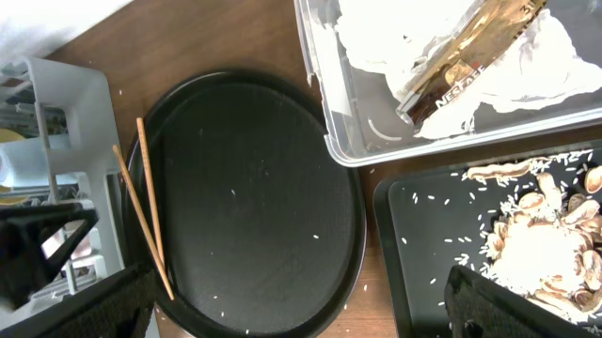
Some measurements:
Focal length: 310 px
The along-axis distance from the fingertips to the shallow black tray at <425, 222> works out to 18.5 centimetres.
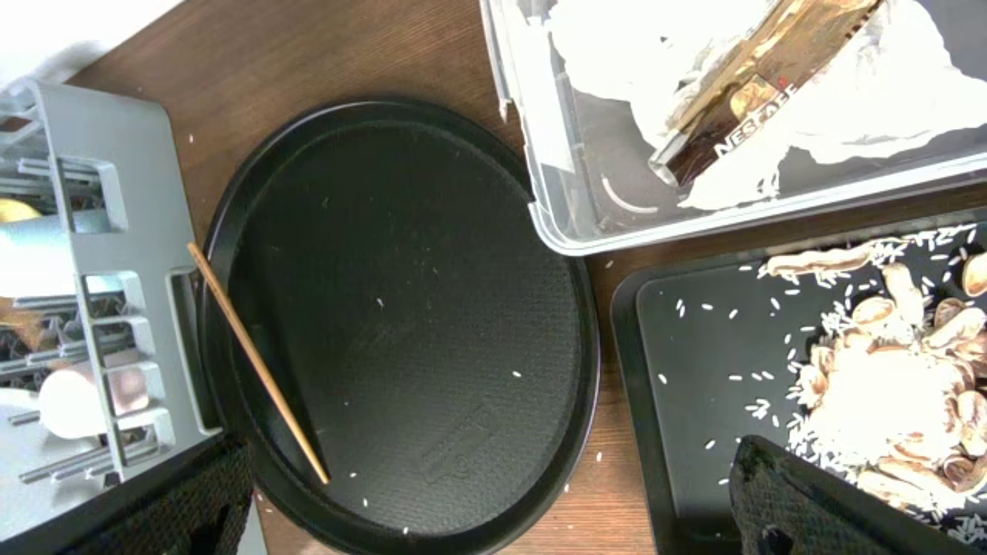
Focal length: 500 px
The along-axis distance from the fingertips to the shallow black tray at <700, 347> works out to 18.7 centimetres.
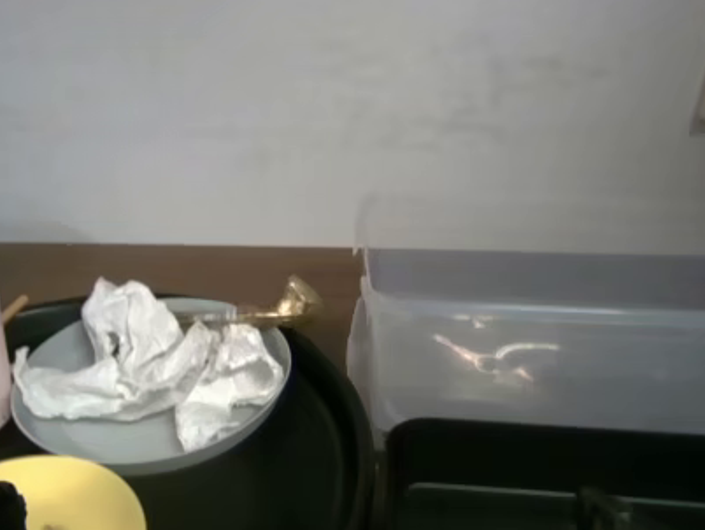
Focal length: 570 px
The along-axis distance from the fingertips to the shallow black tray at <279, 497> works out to 17.0 centimetres.
